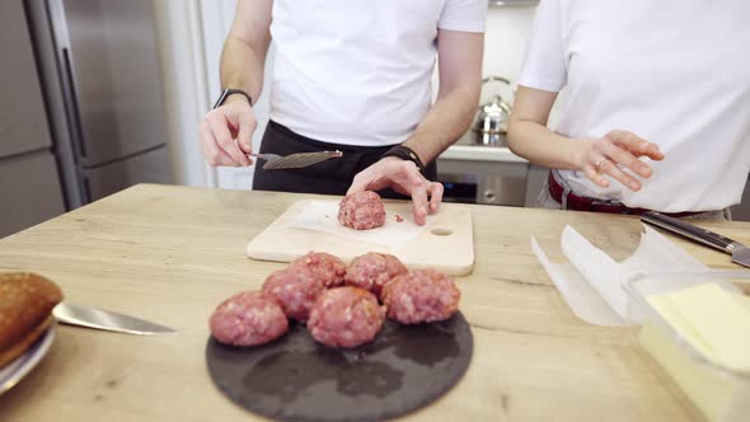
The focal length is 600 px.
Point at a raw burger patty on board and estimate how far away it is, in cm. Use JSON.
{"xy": [361, 210], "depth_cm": 84.6}
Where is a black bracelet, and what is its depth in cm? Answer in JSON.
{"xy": [406, 155], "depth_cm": 97.6}
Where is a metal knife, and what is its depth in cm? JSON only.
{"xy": [107, 320], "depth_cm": 62.5}
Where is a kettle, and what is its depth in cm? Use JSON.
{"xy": [492, 117], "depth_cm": 196.6}
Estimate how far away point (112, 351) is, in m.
0.596
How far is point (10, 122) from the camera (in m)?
1.559
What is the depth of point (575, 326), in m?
0.644
